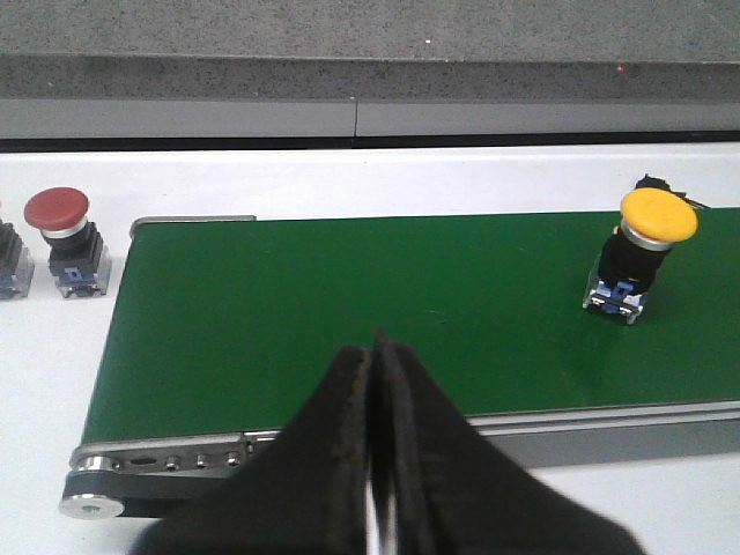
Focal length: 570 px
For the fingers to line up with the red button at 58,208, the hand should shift 19.4 centimeters to the left.
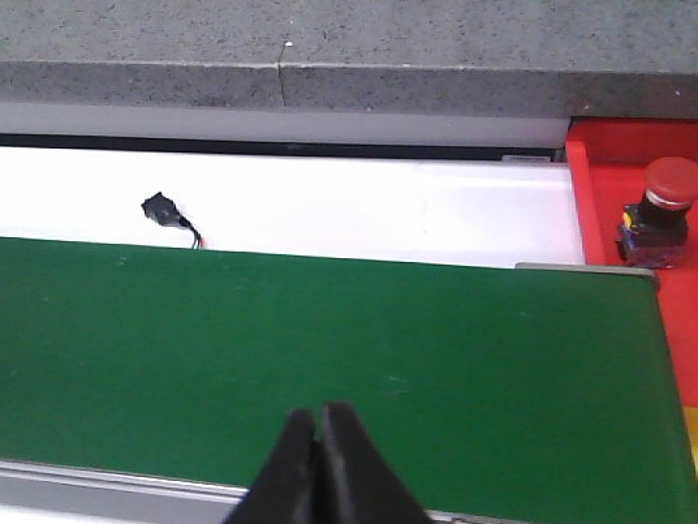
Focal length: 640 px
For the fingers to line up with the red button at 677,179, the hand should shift 21.9 centimeters to the right.
